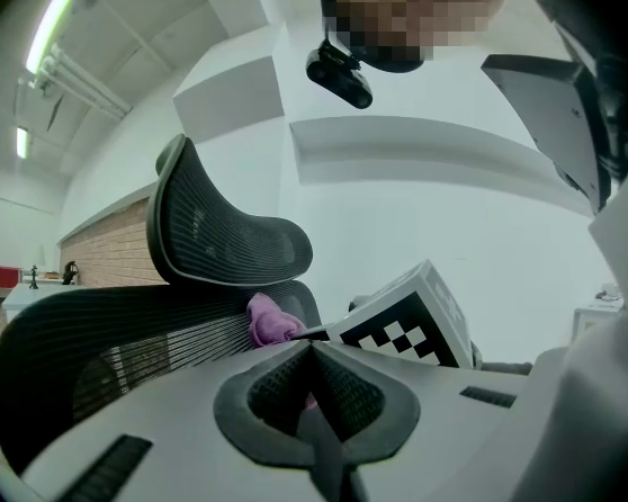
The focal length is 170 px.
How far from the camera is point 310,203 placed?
0.596 m

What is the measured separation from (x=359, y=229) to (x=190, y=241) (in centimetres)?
51.5

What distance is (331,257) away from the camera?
55.9 centimetres

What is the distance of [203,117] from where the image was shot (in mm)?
452

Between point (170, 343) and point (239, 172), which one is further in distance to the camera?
point (239, 172)

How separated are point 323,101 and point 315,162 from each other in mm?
219

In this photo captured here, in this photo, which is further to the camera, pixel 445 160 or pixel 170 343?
pixel 445 160

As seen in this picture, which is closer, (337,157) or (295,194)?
(295,194)

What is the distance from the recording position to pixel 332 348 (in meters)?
0.092

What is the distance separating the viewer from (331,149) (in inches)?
23.77

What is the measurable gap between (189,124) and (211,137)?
4.73 inches

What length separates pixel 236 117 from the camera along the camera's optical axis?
1.505 ft

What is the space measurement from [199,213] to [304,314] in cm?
37.3

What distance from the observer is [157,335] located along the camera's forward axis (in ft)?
0.310

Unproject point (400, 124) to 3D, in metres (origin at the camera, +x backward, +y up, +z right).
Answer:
(-0.458, 0.421, 0.289)

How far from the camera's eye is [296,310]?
0.404m

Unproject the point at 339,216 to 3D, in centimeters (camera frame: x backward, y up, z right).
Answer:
(-57.1, 11.8, 8.7)

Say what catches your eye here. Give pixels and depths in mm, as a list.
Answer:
- cloth (271, 320): 191 mm
- headrest (223, 226): 151 mm
